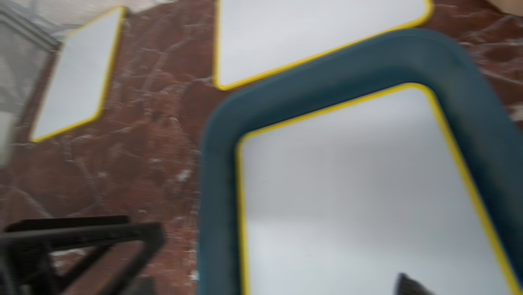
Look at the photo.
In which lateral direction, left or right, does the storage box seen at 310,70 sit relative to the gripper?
right
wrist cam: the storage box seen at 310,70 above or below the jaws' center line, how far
up: 4.1 centimetres
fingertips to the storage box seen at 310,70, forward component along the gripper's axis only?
19.6 centimetres
